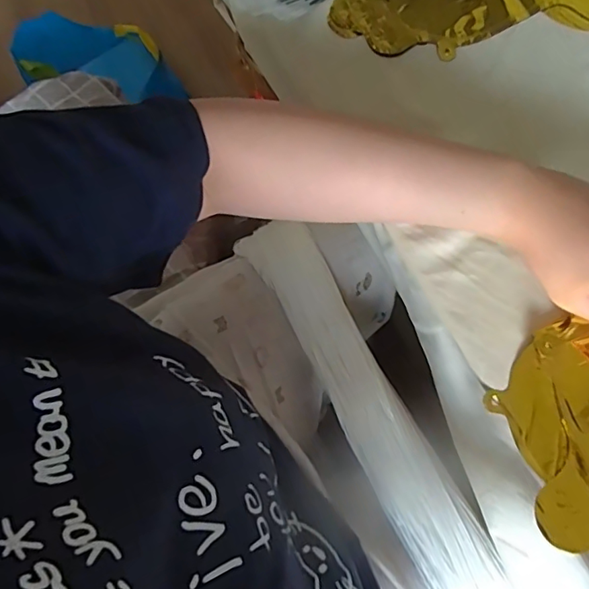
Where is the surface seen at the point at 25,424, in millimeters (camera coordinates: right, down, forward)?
(-107, 51, 239)

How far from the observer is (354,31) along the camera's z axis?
0.451 m

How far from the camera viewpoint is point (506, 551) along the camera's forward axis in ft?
1.570

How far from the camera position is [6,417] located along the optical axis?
0.766ft

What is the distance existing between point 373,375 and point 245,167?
29.2 centimetres

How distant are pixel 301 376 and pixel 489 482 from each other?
225mm

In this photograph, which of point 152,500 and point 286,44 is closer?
point 152,500

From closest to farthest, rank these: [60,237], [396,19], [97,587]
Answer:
[97,587] → [60,237] → [396,19]

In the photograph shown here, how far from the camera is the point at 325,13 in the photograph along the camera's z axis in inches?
17.86

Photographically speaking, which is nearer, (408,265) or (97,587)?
(97,587)

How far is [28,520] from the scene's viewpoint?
22.4cm

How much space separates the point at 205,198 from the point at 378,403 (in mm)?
298

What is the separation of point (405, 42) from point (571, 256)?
25.4 centimetres

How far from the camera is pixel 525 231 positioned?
0.313 m

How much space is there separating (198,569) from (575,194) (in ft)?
0.972

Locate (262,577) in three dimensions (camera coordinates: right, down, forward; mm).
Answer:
(-14, 144, 297)

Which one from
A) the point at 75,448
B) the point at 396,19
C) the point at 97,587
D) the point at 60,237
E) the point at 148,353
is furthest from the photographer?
the point at 396,19

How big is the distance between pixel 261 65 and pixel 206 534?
395 millimetres

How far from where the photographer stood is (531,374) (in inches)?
13.80

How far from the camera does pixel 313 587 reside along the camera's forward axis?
369 mm

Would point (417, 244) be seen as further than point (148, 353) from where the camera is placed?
Yes

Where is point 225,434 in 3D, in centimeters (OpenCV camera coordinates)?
(-3.8, 8.0, 33.1)

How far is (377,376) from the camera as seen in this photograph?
0.553 meters
